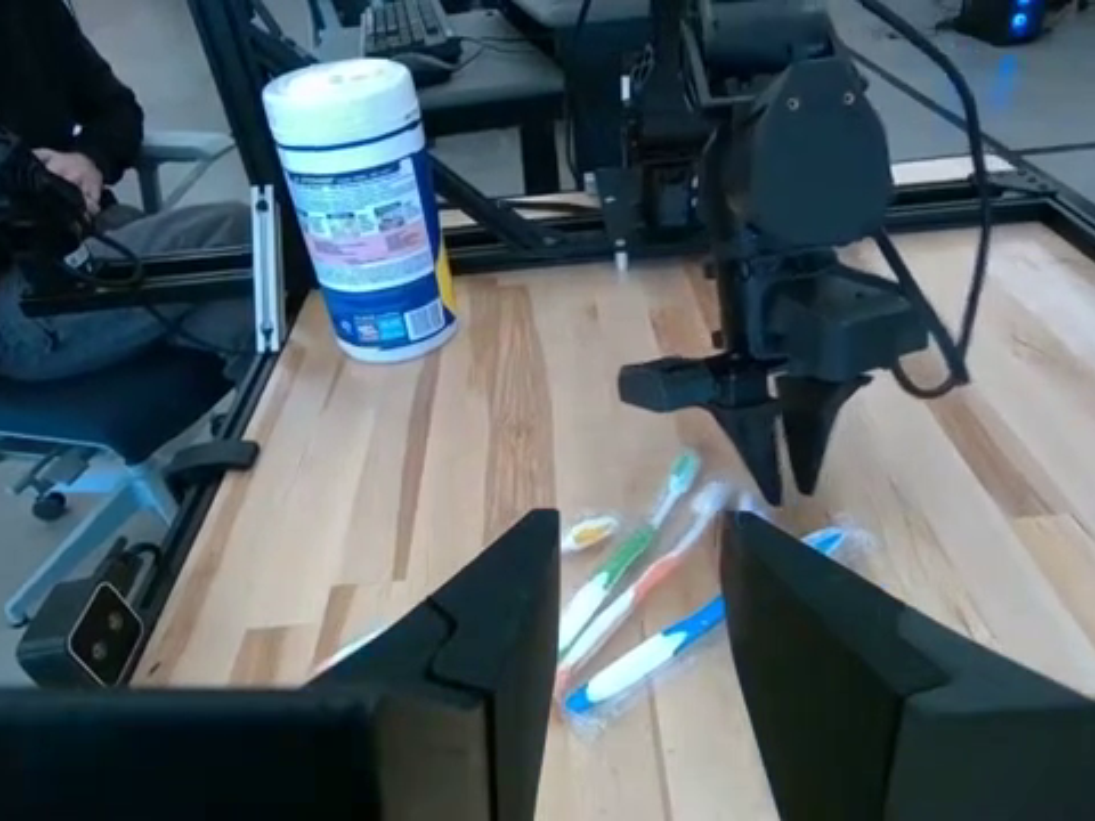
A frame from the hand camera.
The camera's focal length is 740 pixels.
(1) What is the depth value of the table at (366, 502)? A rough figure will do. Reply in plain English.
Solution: About 49 cm from the camera.
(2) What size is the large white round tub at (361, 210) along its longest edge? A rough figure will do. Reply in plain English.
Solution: Roughly 22 cm.
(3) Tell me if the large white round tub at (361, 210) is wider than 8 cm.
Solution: Yep.
